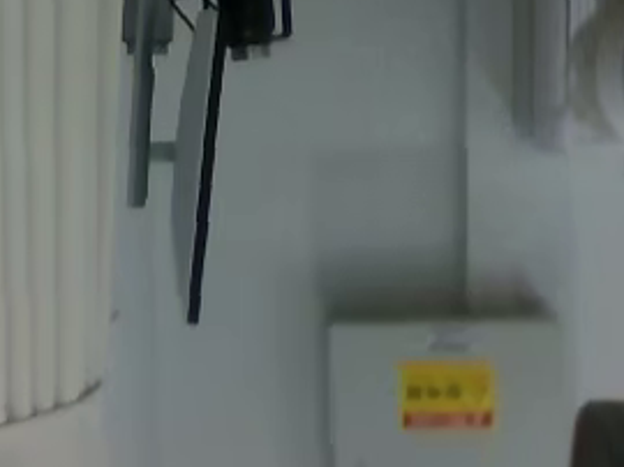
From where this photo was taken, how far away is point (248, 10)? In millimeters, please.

around 2001 mm

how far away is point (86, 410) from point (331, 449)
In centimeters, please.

around 210.4 cm

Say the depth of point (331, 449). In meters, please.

around 2.881 m

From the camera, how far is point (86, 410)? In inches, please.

around 31.9 in

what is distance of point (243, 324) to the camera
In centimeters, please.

around 286.7 cm

